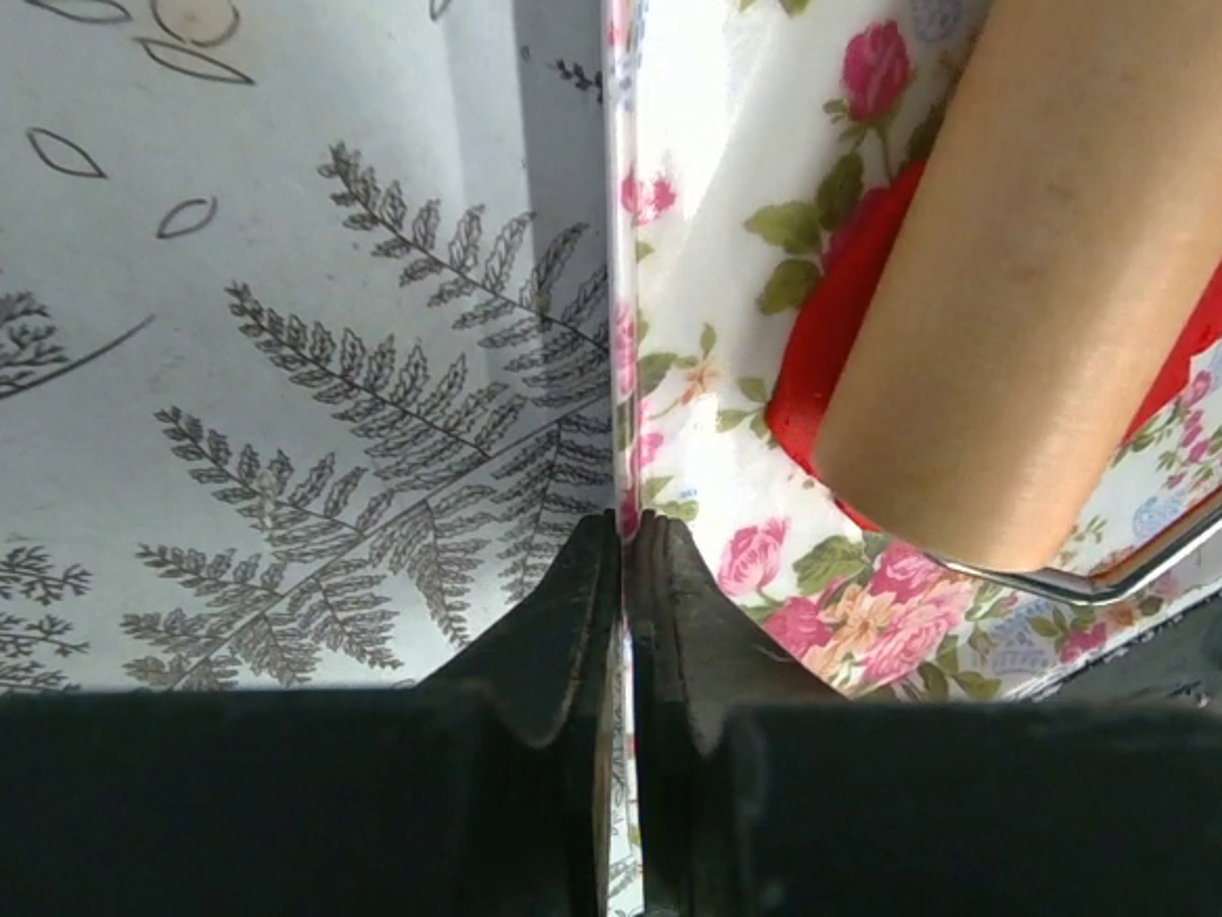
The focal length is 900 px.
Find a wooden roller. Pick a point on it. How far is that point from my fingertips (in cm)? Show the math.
Where the fingertips would meet: at (637, 537), depth ≈ 14.9 cm
Wooden roller: at (1166, 21), depth ≈ 9.9 cm
Ahead = object depth − fingertip depth = 9.9 − 14.9 = -5.0 cm
Right of the fingertips ≈ 5.9 cm
Down from the fingertips ≈ -6.3 cm
Total distance = √(ahead² + right² + down²) = √((-5.0)² + 5.9² + (-6.3)²) = 10.0 cm
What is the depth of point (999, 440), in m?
0.119
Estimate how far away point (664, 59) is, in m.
0.110
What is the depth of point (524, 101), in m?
0.107
